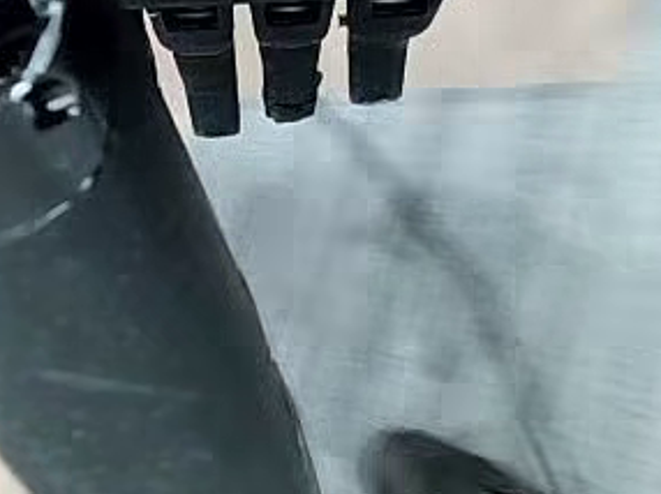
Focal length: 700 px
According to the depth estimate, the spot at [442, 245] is 62.8 cm from the camera.
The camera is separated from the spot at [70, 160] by 5.9 cm.
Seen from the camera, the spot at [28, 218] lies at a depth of 5.9 cm.
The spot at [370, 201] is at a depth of 64.4 cm.
